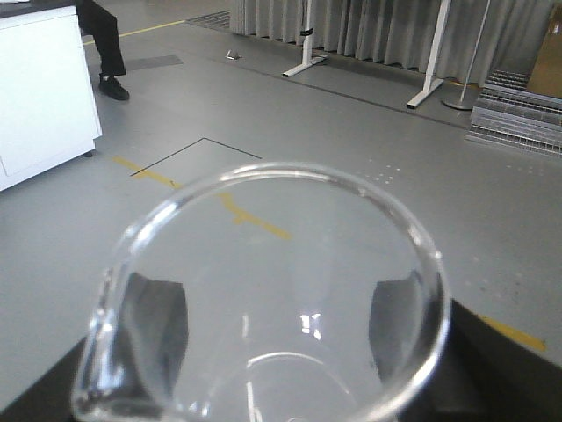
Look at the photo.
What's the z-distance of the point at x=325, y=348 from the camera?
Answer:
Around 16.1 cm
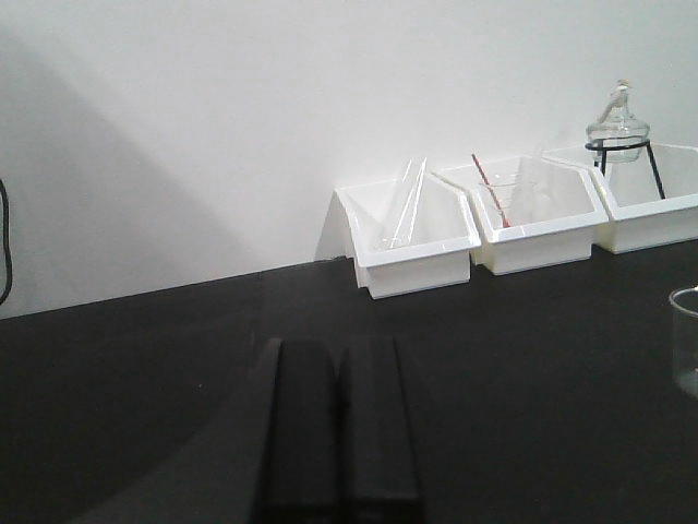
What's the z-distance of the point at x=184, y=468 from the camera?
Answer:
Around 7.4 cm
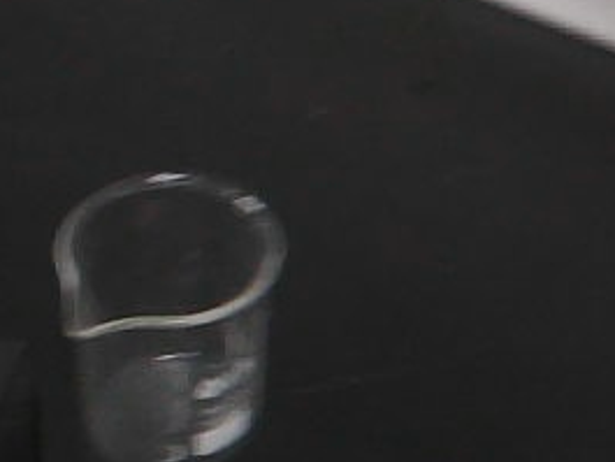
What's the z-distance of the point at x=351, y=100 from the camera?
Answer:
Around 49.9 cm
